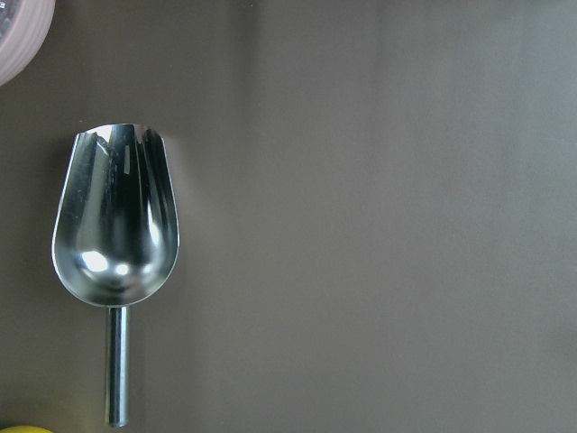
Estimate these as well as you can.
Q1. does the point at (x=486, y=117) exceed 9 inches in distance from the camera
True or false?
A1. true

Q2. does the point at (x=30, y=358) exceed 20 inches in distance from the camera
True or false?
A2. false

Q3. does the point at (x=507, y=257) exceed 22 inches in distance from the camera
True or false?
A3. false

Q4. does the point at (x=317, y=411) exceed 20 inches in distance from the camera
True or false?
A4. false

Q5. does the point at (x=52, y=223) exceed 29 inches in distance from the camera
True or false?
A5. false

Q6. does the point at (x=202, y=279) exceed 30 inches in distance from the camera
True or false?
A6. false

